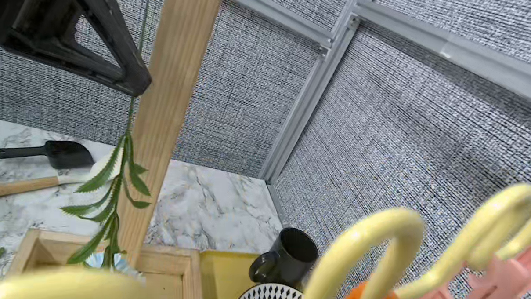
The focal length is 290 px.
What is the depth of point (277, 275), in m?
0.527
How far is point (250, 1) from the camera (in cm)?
62.1
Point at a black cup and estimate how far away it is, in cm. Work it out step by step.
Position in the image: (282, 266)
Endpoints: (270, 282), (304, 233)
Size in the image = sqrt((304 - 270)^2 + (282 - 233)^2) = 60 px
Physical size: about 11.2 cm
Depth = focal length * physical size / size in the image = 290 * 11.2 / 60 = 54.1 cm
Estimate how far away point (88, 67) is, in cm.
18.8
